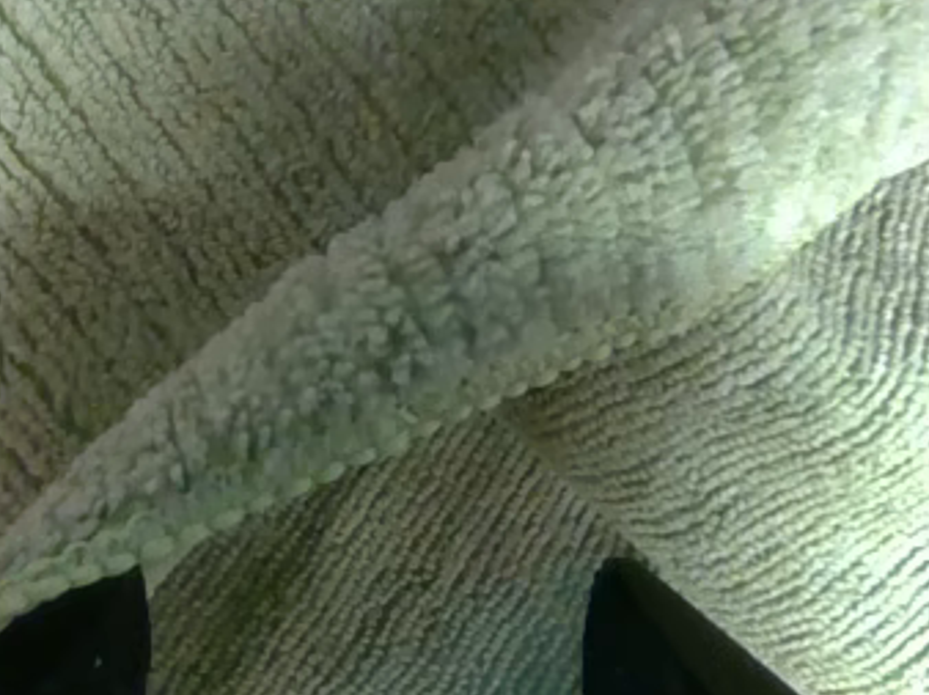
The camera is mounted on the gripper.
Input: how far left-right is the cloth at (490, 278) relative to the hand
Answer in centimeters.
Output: right: 1.5 cm
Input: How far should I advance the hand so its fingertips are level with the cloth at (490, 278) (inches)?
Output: about 0.7 in
